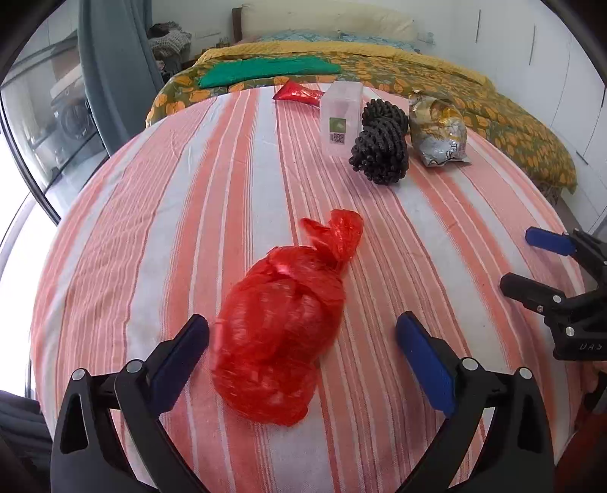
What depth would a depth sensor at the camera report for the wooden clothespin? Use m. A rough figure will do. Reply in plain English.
There isn't a wooden clothespin in this view.
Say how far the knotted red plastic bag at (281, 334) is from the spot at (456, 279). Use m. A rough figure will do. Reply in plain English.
~0.12m
